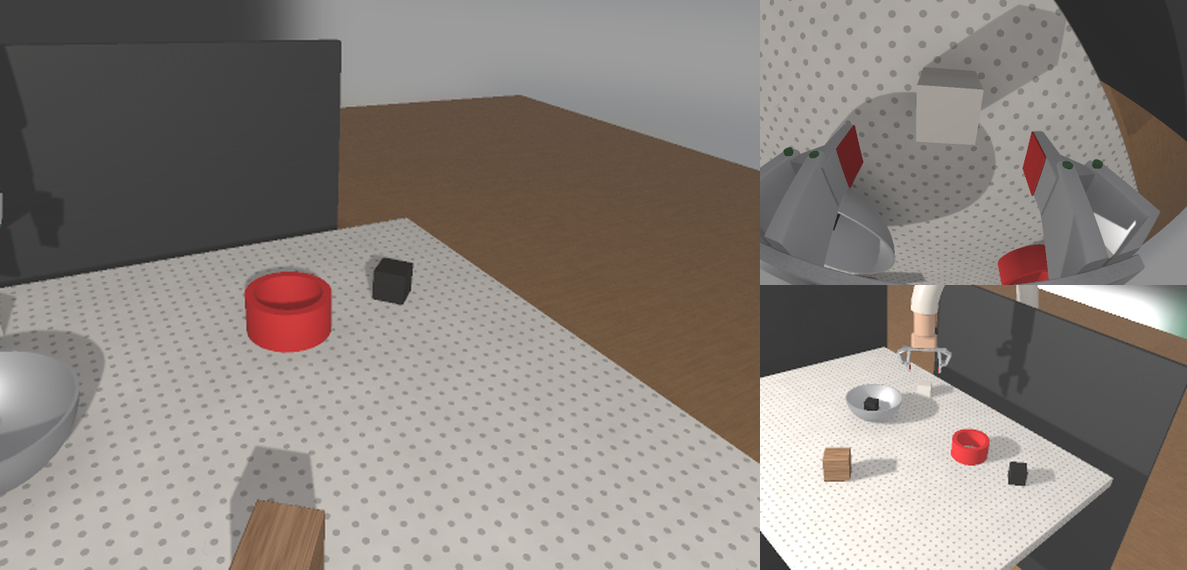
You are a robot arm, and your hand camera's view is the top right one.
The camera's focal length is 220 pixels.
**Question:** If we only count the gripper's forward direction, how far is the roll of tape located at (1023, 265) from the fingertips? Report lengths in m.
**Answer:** 0.049 meters in the pointing direction.

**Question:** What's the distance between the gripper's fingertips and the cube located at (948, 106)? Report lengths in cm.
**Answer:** Looks like 3.9 centimeters.

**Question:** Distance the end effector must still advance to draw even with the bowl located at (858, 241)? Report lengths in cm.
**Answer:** Roughly 5.2 centimeters ahead of the tips.

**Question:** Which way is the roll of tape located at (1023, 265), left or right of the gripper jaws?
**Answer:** right

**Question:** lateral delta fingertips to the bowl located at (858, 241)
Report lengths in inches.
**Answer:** About 5.1 inches to the left, I think.

